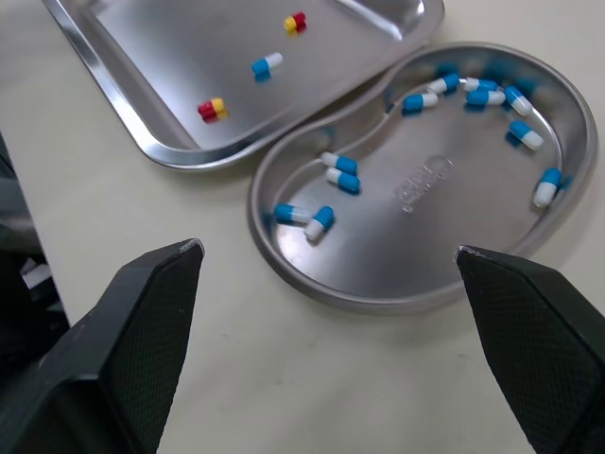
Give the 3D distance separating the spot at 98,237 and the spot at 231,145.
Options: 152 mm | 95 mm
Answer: 95 mm
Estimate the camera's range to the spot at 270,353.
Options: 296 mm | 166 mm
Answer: 166 mm
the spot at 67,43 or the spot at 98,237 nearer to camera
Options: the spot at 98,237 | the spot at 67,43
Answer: the spot at 98,237
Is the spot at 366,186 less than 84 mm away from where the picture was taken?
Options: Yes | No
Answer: No
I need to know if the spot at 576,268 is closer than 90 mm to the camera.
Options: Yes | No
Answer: No
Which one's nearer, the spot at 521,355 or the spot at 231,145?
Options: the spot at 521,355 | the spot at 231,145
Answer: the spot at 521,355
